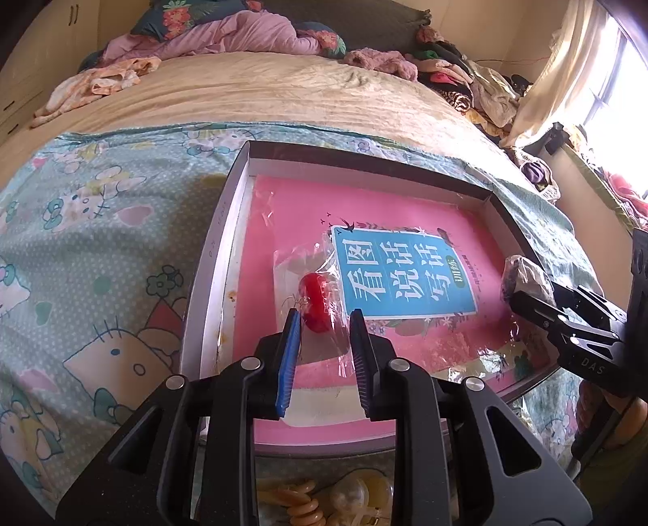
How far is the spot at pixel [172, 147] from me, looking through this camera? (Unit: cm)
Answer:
About 23.3 centimetres.
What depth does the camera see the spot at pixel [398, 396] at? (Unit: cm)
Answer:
It's roughly 6.3 centimetres from the lens.
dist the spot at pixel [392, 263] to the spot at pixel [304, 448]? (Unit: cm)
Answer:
14.5 centimetres
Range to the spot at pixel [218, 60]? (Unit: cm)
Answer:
Its depth is about 68.6 centimetres.
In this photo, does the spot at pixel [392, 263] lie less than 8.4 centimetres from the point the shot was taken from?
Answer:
no
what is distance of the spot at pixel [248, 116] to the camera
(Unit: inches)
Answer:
Roughly 12.6 inches.
